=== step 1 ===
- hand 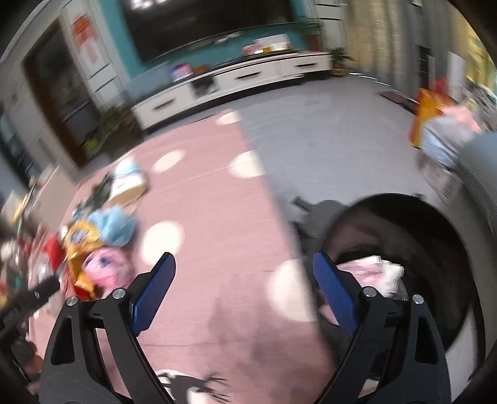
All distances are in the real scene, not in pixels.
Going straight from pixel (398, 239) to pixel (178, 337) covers 33.2 cm.
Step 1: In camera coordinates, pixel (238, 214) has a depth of 24.5 cm.
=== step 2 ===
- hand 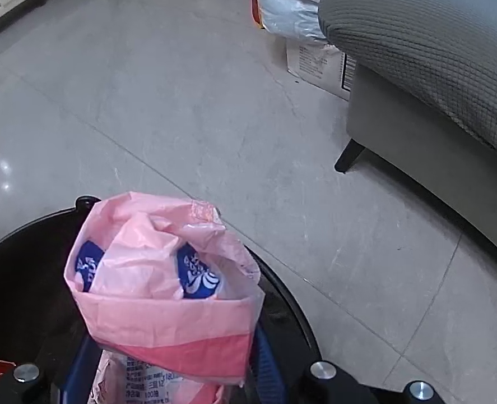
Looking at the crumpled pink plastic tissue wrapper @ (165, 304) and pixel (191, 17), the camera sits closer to the crumpled pink plastic tissue wrapper @ (165, 304).
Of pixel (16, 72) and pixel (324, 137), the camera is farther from pixel (16, 72).
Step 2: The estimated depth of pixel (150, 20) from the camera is 113.2 cm.
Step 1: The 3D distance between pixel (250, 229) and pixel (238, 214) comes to 2.8 cm.
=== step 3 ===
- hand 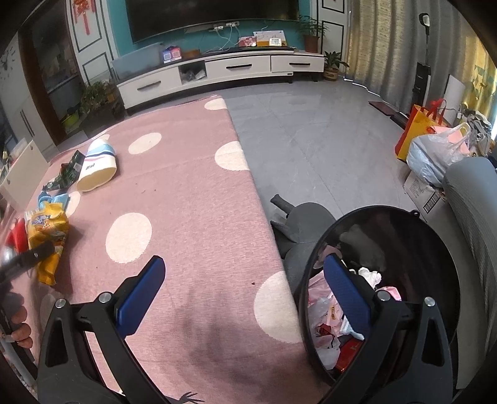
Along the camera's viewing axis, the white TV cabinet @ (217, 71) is 142.6 cm out.
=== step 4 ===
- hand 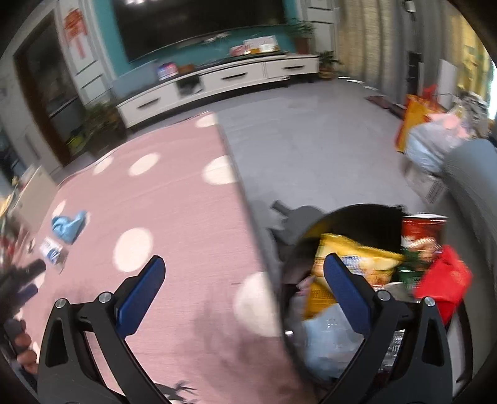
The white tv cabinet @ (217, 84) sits 152.0 cm from the camera.
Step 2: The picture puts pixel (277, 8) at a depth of 70.5 cm.
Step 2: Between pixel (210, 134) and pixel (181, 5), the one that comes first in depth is pixel (210, 134).
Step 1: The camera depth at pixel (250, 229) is 22.7 cm.
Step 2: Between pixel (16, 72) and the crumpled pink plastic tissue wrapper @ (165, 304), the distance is 138.7 cm.
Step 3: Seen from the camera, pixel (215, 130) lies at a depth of 31.8 cm.
